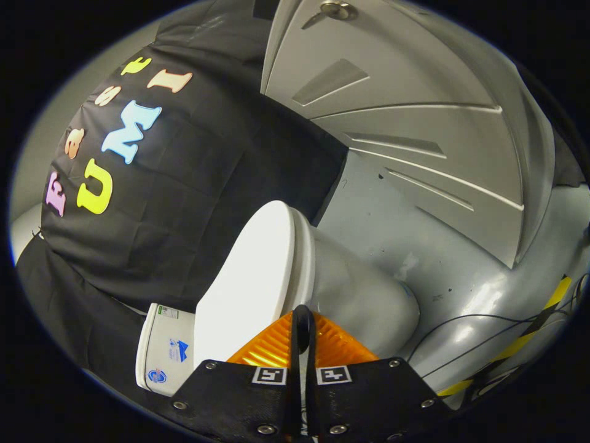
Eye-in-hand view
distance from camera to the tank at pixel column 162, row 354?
28.0cm.
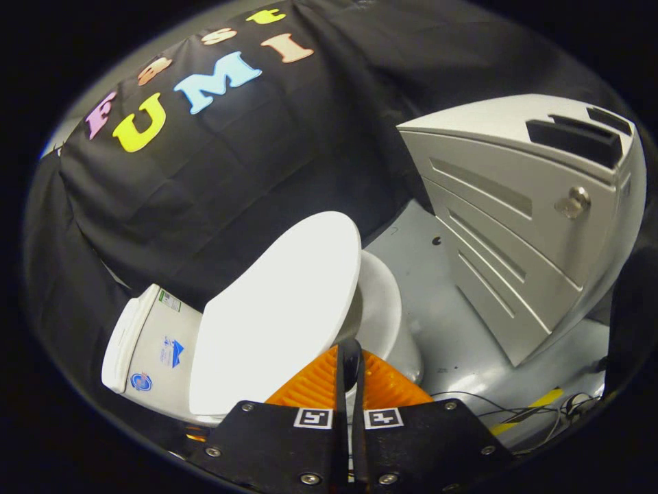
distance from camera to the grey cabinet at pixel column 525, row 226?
16.2cm.
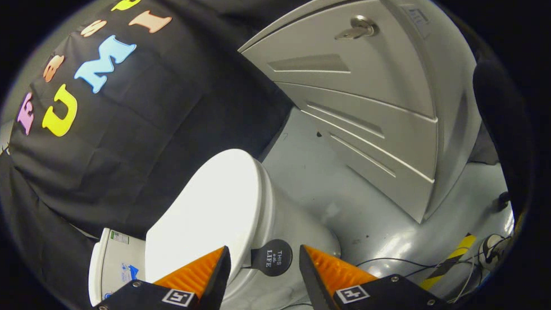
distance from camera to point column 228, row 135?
107.8cm.
